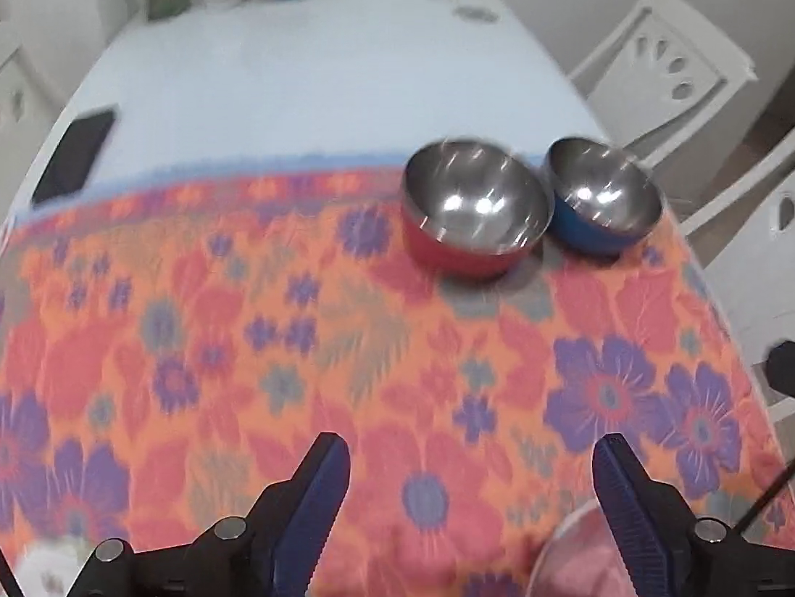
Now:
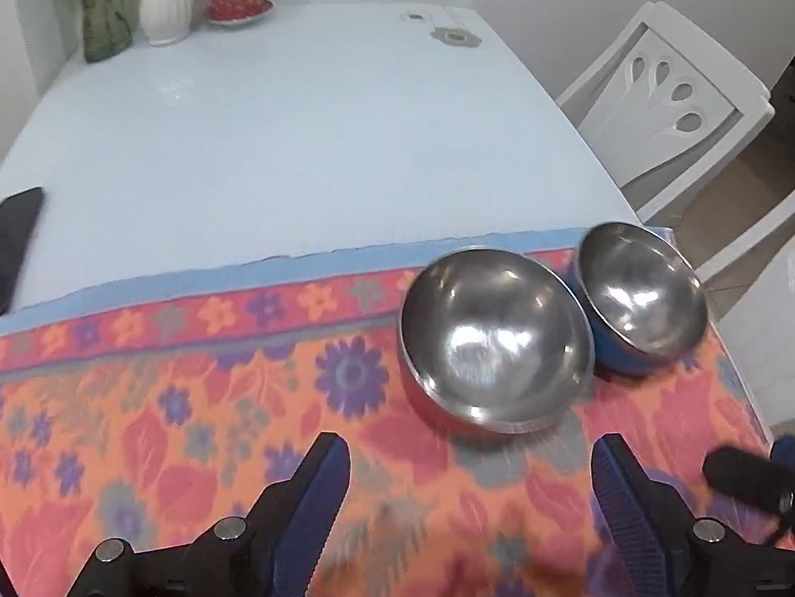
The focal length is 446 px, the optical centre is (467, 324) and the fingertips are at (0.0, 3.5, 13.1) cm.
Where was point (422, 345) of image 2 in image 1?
[418, 198]
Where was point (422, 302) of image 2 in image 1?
[421, 169]
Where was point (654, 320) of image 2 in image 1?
[616, 216]
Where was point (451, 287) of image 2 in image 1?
[445, 165]
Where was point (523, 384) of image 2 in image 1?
[496, 237]
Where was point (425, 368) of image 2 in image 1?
[420, 211]
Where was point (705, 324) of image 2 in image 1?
[659, 213]
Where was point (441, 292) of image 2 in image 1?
[437, 167]
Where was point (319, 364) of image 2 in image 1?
[339, 222]
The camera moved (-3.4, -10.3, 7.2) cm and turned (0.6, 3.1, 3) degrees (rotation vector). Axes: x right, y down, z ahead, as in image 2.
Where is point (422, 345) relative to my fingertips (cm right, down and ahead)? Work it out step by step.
Same point in image 1: (418, 198)
Lens distortion: small
With the camera's turn undone = (418, 198) rotated by (-0.6, -3.1, -3) degrees = (387, 205)
Parallax in y = 205 - 345 = -140 px
Pixels from centre = 205 - 324 = -119 px
Depth = (focal length * move down - pixels from centre * move ahead) / parallax = (446 * (-10.3) - (-119) * 7.2) / (-140) = (-4593.8 - (-856.8)) / (-140) = -3737 / (-140) = 26.7 cm
Right of the camera = (x - centre x) * depth / focal length = (422 - 467) * 26.7 / 446 = -2.7 cm
Down from the camera = (y - centre y) * depth / focal length = (345 - 324) * 26.7 / 446 = 1.3 cm
Offset = (right, down, depth) - fingertips = (-2.7, 1.3, 26.7) - (0.0, 3.5, 13.1) = (-2.7, -2.2, 13.6) cm
Between the fingers? no
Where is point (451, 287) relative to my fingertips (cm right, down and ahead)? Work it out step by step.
Same point in image 1: (445, 165)
Lens distortion: too large to triangulate
Estimated depth ~ 28.1 cm
Right of the camera = (x - centre x) * depth / focal length = (451 - 467) * 28.1 / 446 = -1.0 cm
Down from the camera = (y - centre y) * depth / focal length = (287 - 324) * 28.1 / 446 = -2.3 cm
Offset = (right, down, depth) - fingertips = (-1.0, -2.3, 28.1) - (0.0, 3.5, 13.1) = (-1.0, -5.8, 15.0) cm
Between the fingers? no
